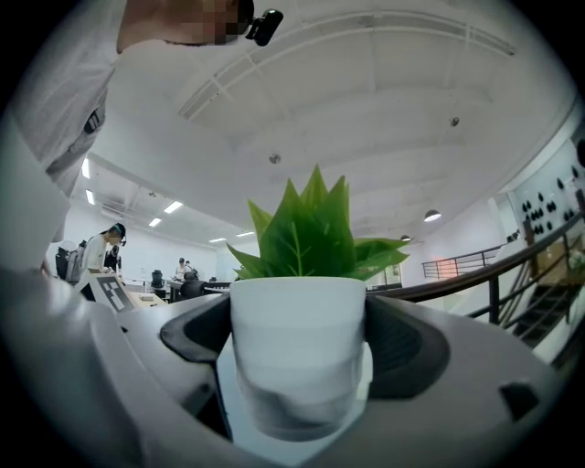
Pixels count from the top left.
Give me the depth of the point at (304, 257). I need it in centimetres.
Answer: It's 8.4 centimetres away.
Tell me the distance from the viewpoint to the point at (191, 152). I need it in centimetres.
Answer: That's 169.5 centimetres.
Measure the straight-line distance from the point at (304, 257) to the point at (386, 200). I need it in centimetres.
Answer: approx 537.9 centimetres
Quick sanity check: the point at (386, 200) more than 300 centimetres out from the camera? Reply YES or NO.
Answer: YES
